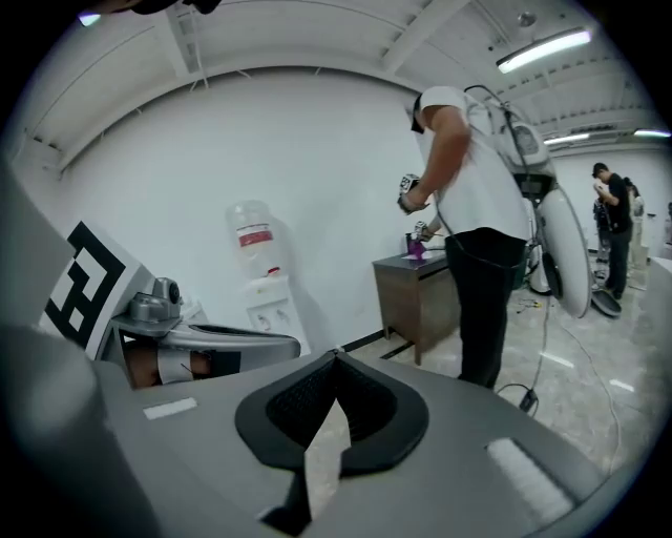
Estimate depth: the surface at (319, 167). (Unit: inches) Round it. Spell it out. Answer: forty-one inches
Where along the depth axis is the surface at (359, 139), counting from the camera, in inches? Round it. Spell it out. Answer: forty-three inches
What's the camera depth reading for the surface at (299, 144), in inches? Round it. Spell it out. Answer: thirty-eight inches
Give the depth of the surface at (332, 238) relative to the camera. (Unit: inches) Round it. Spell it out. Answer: forty-five inches
